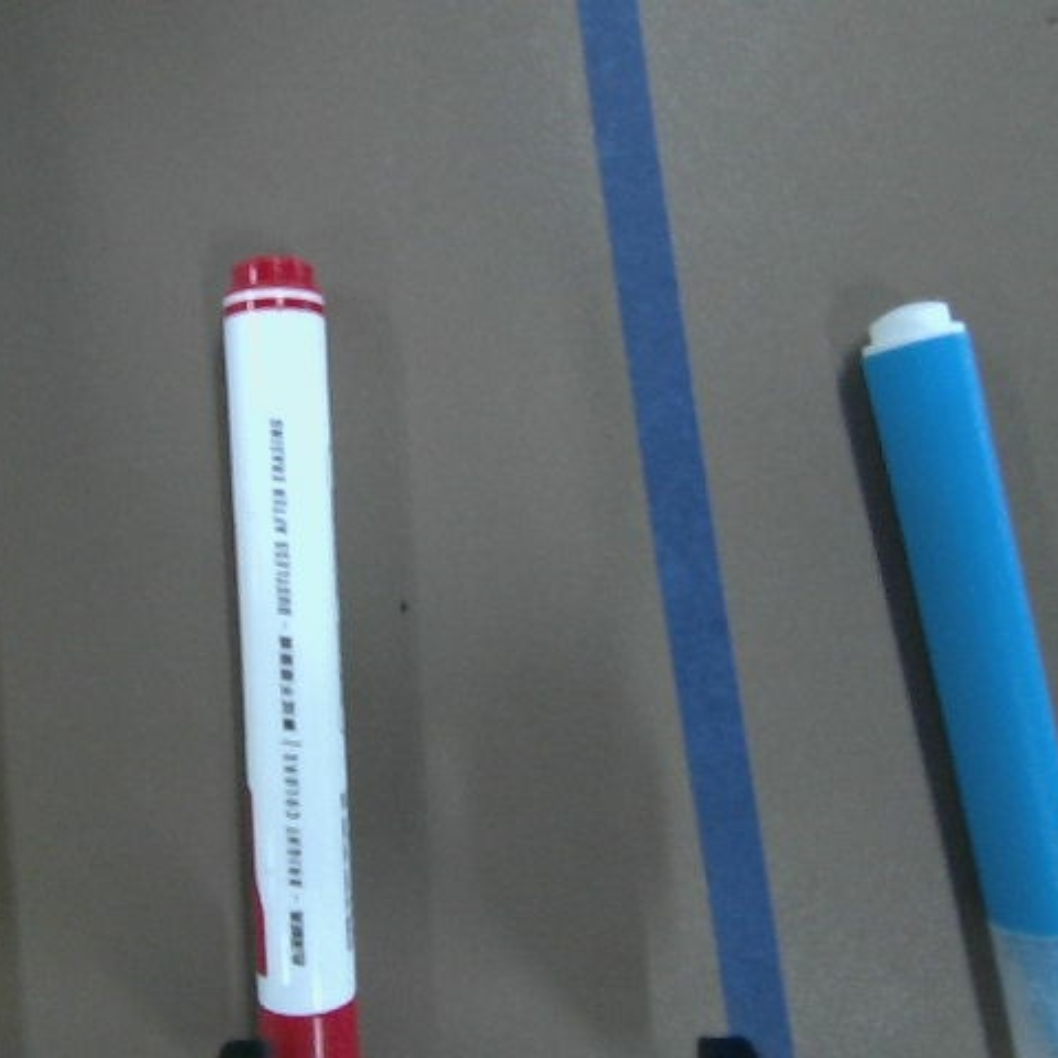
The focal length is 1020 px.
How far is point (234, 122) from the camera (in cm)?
16.8
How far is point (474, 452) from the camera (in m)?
0.167
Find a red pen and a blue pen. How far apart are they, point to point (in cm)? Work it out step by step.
Red pen: pixel (292, 706), depth ≈ 15.2 cm
Blue pen: pixel (986, 684), depth ≈ 15.5 cm
Offset in the image plane ≈ 10.5 cm
Depth offset = 15.5 - 15.2 = 0.3 cm
Total distance = √(offset in the image plane² + depth offset²) = √(10.5² + 0.3²) = 10.5 cm
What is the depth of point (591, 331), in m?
0.168
